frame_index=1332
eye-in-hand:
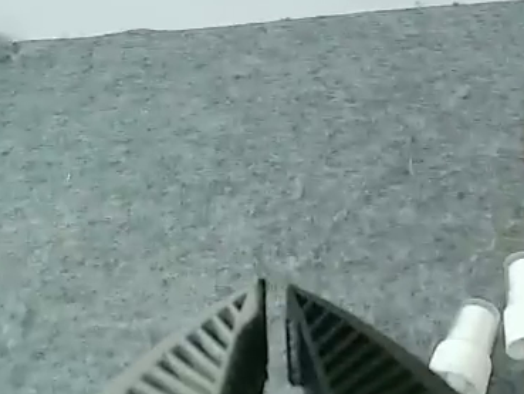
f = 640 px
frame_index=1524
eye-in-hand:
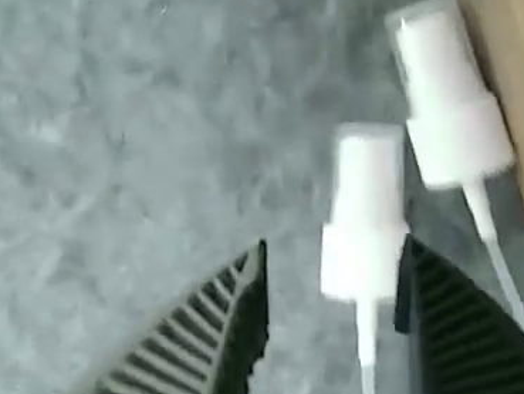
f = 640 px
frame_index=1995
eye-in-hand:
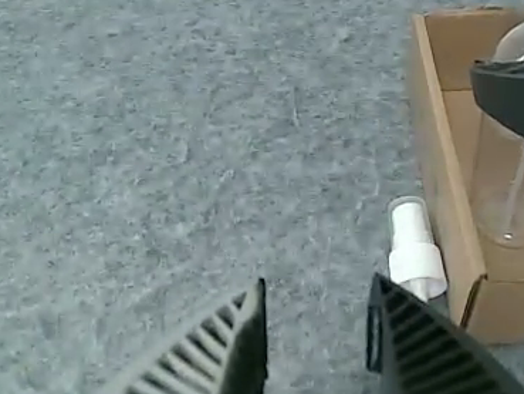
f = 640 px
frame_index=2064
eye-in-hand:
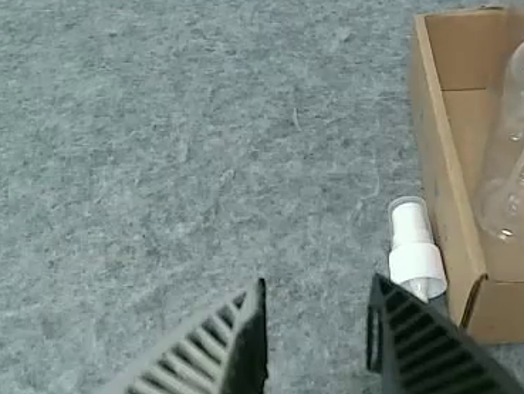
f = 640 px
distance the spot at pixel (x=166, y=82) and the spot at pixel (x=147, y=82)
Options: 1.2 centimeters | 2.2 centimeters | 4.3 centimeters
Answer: 1.2 centimeters
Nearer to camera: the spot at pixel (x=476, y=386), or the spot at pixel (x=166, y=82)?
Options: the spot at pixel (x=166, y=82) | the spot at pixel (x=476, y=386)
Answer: the spot at pixel (x=476, y=386)
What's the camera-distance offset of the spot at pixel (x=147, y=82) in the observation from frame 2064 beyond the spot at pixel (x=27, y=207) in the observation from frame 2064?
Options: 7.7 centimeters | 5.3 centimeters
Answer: 5.3 centimeters
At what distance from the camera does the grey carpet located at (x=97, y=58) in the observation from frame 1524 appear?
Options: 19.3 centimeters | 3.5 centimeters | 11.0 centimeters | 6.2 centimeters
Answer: 19.3 centimeters
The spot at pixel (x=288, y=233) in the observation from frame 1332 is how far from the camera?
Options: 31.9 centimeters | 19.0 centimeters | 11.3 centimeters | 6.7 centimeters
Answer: 31.9 centimeters
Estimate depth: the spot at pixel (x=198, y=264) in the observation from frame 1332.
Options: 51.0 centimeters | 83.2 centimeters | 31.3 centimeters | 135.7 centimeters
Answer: 31.3 centimeters
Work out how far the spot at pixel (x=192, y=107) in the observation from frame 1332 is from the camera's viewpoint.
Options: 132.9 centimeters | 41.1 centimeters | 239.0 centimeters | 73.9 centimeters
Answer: 41.1 centimeters
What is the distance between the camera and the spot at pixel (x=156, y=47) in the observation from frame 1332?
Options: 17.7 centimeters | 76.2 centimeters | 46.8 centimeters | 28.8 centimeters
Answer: 46.8 centimeters
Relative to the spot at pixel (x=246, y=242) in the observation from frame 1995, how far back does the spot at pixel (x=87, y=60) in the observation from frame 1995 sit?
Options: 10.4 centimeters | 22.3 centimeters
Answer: 10.4 centimeters
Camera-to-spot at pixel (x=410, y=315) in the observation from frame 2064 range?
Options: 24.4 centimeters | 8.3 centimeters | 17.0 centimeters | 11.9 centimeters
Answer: 11.9 centimeters
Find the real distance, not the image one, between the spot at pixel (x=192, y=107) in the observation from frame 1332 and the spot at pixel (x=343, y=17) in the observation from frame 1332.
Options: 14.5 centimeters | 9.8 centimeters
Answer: 14.5 centimeters
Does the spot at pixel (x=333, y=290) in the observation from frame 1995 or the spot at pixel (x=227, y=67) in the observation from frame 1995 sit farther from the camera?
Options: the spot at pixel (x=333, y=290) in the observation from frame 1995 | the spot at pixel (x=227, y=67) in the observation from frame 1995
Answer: the spot at pixel (x=227, y=67) in the observation from frame 1995
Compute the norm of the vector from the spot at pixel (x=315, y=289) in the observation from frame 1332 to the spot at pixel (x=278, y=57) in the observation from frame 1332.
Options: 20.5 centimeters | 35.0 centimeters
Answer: 20.5 centimeters
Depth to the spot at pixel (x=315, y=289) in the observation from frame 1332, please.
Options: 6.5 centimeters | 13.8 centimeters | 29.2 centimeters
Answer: 29.2 centimeters
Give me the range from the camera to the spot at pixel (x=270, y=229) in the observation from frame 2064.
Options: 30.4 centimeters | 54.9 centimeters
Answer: 30.4 centimeters
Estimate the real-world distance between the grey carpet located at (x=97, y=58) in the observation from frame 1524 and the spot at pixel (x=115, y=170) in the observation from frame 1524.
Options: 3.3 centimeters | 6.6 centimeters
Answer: 3.3 centimeters
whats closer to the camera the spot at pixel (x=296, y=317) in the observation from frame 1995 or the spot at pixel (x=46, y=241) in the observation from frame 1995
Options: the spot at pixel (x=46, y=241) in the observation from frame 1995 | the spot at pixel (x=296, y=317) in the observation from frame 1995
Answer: the spot at pixel (x=296, y=317) in the observation from frame 1995
